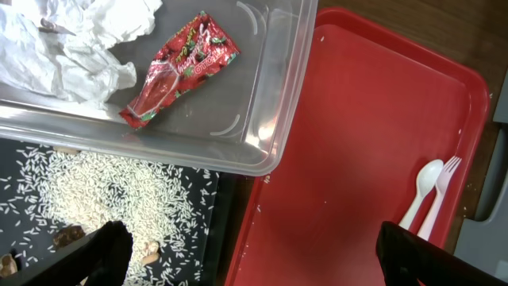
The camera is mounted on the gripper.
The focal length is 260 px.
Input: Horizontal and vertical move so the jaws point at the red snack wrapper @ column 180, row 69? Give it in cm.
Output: 7.5 to the left, 2.5 up
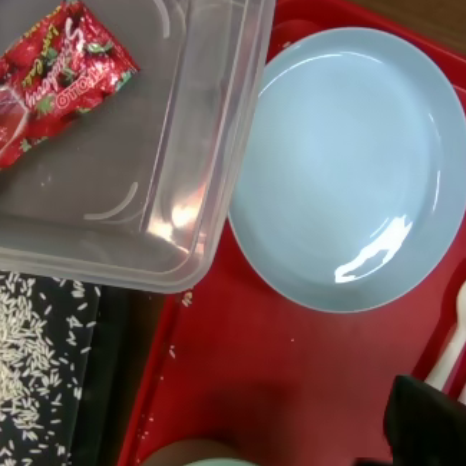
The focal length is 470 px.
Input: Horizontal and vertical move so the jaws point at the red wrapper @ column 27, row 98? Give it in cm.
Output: 7.6 to the left, 2.7 up
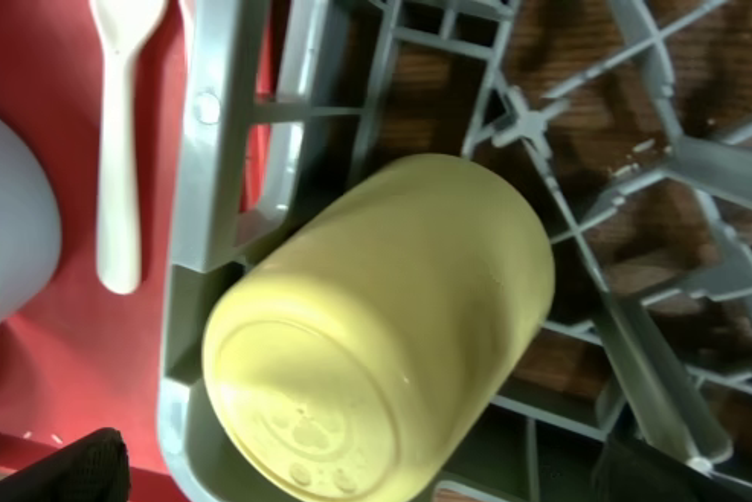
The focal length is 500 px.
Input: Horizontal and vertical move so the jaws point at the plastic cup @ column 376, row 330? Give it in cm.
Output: 0.3 to the right, 2.3 up
